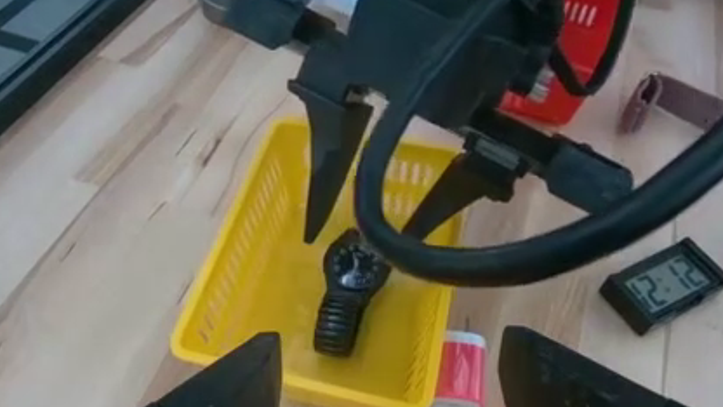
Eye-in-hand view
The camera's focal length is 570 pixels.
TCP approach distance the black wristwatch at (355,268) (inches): 7.4
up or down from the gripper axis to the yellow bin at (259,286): down
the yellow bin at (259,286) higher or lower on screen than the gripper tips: higher
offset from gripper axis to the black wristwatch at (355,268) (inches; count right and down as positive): -0.2, 2.1
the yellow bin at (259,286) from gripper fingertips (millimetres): 214
